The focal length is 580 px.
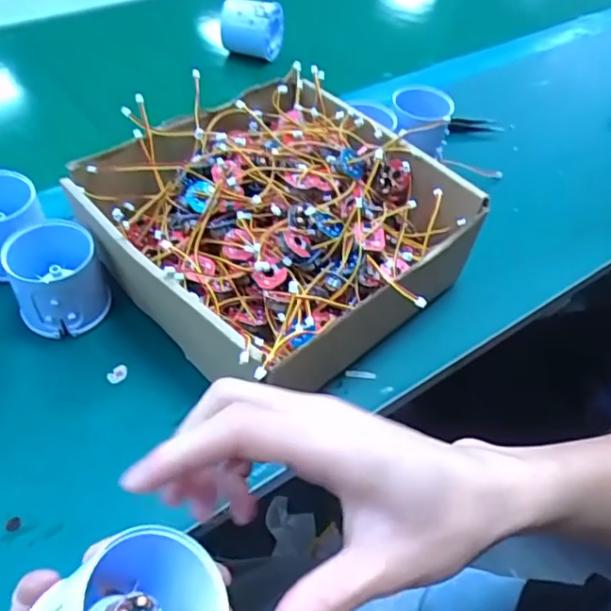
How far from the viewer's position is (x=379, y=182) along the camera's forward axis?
15.54 inches

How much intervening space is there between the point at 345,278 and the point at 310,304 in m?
0.03

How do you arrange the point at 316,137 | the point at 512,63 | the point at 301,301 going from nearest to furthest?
the point at 301,301 → the point at 316,137 → the point at 512,63

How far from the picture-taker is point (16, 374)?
0.35 meters

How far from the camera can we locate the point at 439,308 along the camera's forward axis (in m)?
0.41

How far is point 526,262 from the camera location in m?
0.45

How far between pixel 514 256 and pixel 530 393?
360 millimetres

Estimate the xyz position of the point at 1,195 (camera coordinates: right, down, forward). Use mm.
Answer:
(-205, -74, 393)

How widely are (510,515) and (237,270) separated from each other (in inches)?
8.23

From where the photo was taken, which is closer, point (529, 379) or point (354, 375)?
point (354, 375)

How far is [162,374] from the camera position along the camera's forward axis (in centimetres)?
35.8

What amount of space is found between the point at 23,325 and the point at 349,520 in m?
0.25

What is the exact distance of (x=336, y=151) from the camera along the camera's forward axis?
38.6 cm

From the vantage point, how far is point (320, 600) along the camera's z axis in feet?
0.64

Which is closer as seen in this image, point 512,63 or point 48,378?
point 48,378

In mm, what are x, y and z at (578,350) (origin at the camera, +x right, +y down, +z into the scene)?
(353, 58, 756)

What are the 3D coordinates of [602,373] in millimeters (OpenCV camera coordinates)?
(380, 87, 746)

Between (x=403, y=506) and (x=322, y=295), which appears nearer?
(x=403, y=506)

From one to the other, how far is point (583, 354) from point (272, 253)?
0.55 meters

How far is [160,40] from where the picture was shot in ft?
2.13

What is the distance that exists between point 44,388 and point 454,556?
254 millimetres

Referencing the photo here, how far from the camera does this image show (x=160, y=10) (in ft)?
2.09

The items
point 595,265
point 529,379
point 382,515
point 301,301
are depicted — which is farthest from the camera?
point 529,379
